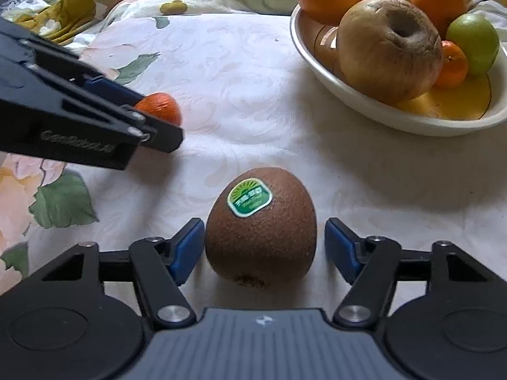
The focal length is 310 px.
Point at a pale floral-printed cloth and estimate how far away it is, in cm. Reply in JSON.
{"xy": [505, 191], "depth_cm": 16.1}
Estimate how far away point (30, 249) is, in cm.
15.9
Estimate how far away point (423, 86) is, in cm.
16.5
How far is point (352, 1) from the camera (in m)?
0.199
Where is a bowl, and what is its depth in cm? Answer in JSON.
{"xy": [486, 99], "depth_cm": 19.9}
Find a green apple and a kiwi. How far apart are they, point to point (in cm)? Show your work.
Green apple: at (473, 32), depth: about 19.1 cm
Kiwi: at (266, 247), depth: about 10.8 cm
Difference across the image: about 21.2 cm
Depth difference = 19.1 - 10.8 = 8.3 cm
Straight-line distance = sqrt(difference across the image^2 + depth difference^2) = sqrt(21.2^2 + 8.3^2) = 22.8 cm
